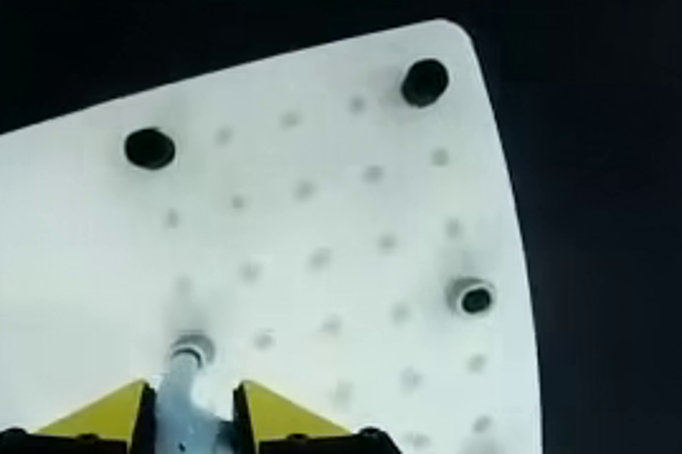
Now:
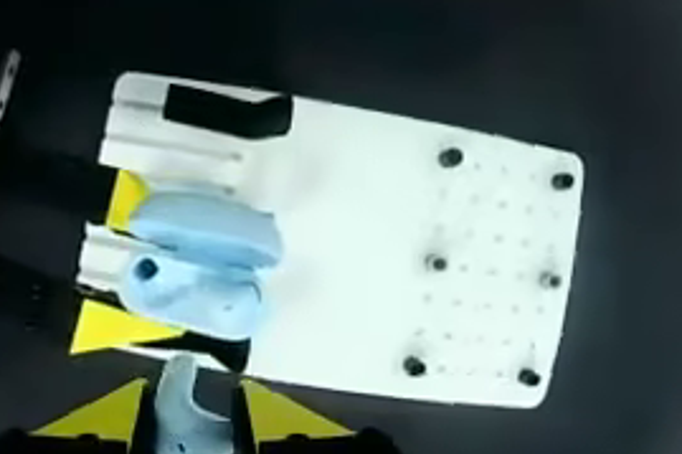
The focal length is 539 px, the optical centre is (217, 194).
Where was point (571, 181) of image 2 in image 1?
[444, 72]
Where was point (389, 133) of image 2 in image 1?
[47, 155]
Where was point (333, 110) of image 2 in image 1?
out of view
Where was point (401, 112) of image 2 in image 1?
[67, 110]
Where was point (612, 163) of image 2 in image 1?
[531, 4]
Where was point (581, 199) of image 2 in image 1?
[487, 92]
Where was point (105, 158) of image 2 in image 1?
out of view
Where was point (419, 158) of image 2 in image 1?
[107, 174]
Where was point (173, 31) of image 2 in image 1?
out of view
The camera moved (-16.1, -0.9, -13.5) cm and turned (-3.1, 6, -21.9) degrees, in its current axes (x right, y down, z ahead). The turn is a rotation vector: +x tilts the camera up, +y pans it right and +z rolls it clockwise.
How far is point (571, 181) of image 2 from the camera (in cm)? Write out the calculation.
Same point in image 1: (444, 72)
Lens distortion: too large to triangulate
Depth by eye: about 28.1 cm
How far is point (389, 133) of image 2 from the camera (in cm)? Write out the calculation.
Same point in image 1: (47, 155)
Lens distortion: too large to triangulate
Depth by eye: about 29.7 cm
